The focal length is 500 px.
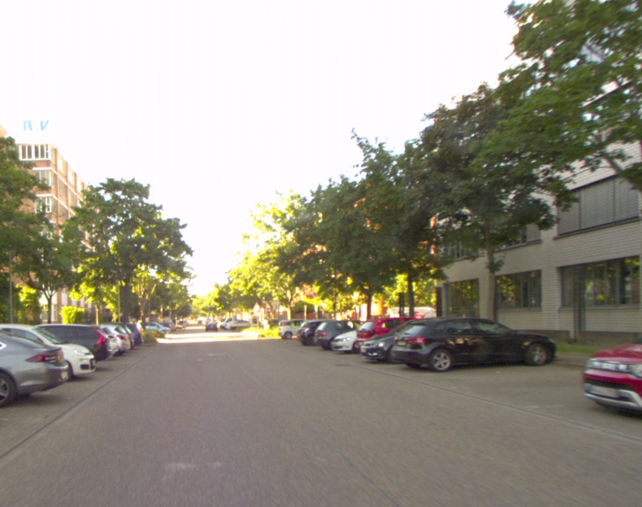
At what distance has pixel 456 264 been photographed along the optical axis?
37.6 meters

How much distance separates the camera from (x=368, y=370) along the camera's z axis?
1579 cm

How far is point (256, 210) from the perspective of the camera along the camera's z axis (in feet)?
147

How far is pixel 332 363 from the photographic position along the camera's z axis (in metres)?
18.3

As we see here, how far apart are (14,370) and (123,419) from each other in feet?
7.25

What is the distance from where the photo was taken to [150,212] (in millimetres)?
32035

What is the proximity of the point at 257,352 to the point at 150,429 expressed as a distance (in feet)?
55.0

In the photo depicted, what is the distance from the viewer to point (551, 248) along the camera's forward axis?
2884cm

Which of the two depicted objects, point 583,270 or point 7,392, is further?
point 583,270

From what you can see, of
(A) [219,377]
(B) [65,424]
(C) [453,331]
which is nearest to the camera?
(B) [65,424]

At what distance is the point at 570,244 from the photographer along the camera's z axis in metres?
27.7

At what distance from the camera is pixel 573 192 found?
22514mm

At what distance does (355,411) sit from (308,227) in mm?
26392

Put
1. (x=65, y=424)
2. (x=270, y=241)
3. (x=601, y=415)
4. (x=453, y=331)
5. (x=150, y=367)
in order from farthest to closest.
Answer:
(x=270, y=241) > (x=150, y=367) > (x=453, y=331) > (x=601, y=415) > (x=65, y=424)

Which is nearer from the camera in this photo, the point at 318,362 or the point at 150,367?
the point at 150,367

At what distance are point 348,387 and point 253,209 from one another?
1334 inches

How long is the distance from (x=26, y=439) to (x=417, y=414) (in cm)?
626

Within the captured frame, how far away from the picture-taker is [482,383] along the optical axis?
12699 millimetres

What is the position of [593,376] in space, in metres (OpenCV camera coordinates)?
(3.84, 1.88, 8.50)

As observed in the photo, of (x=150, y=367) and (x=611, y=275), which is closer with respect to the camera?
(x=150, y=367)

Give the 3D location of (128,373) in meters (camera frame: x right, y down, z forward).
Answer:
(-6.30, 3.87, 15.20)

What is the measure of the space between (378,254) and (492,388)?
47.8 ft

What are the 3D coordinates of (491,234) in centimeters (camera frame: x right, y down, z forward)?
(782, -71, 2815)
